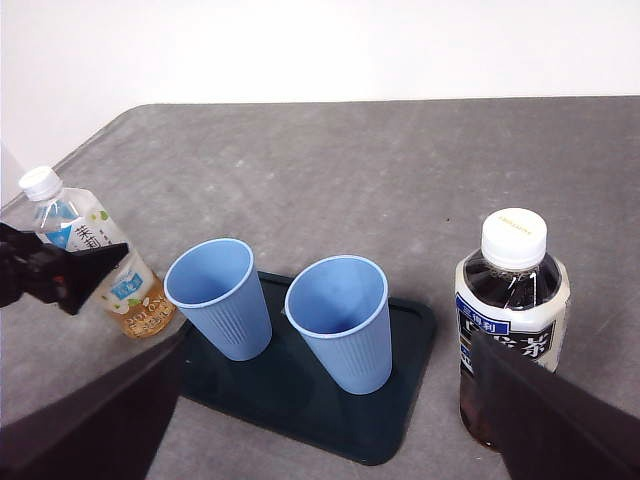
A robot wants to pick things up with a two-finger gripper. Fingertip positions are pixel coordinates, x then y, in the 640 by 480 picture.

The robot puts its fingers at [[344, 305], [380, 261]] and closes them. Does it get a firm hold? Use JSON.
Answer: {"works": true}

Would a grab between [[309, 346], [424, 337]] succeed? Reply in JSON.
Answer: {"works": false, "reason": "finger_hits_object"}

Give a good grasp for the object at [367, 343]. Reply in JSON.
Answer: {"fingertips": [[289, 331], [393, 297]]}

